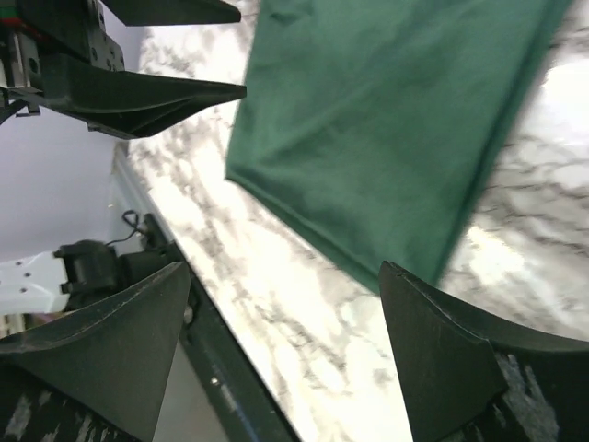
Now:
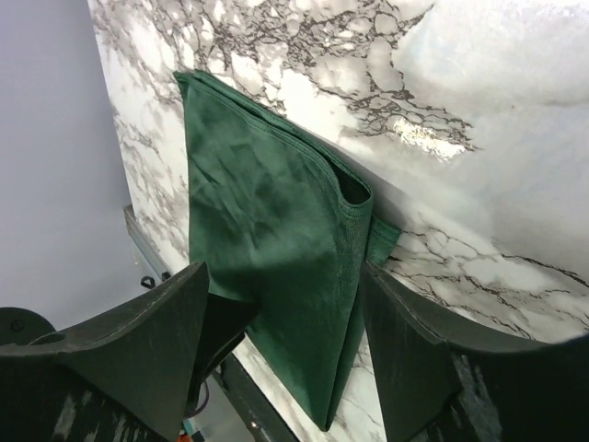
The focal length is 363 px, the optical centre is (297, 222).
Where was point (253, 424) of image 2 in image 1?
[213, 381]
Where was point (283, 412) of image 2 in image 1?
[261, 363]
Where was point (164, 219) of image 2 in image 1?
[171, 152]
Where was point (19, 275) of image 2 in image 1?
out of view
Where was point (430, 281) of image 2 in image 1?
[503, 192]
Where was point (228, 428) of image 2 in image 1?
[172, 391]
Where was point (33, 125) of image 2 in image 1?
hidden
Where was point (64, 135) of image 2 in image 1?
hidden
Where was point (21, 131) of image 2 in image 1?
hidden
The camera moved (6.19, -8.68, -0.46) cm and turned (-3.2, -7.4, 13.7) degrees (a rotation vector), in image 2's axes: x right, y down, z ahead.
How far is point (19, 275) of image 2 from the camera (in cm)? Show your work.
In image 1: out of view, so can't triangulate
Depth ~ 65.8 cm
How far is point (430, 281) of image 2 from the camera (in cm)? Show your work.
In image 1: (503, 192)
Lens distortion: small
With the camera's turn undone = (503, 192) rotated by (3.2, 7.4, -13.7) degrees = (555, 109)
Shift in y = 109 - 281 = -172 px
Pixels from centre = 109 - 222 = -113 px
Depth = (focal length * move down - pixels from centre * move ahead) / shift = (363 * (-8.68) - (-113) * (-0.46)) / (-172) = (-3150.84 - 51.98) / (-172) = -3202.82 / (-172) = 18.6 cm
